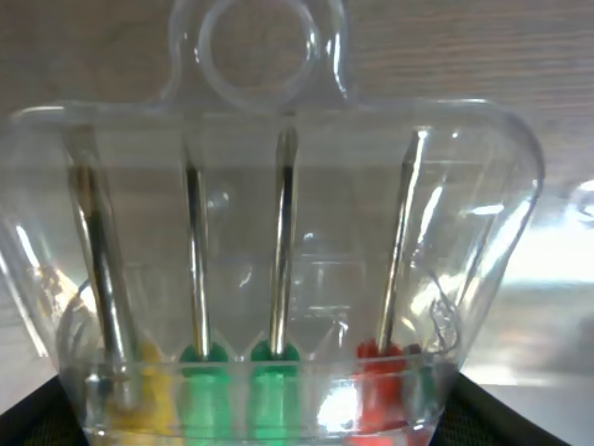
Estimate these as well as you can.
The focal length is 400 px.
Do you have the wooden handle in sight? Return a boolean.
False
Distance of the spot at [19, 408] from the lens?
6.1 cm
From where this photo was taken, how far away is the spot at [151, 25]?
11.3 cm
